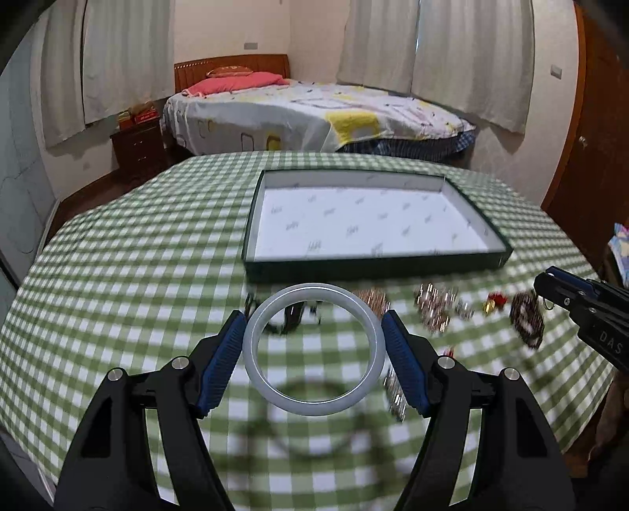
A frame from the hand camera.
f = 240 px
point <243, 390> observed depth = 0.157 metres
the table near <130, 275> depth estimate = 0.231 metres
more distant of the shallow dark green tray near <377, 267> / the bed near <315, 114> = The bed
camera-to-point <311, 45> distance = 1.901 metres
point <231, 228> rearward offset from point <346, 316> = 0.091 metres
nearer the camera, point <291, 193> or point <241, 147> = Point <291, 193>
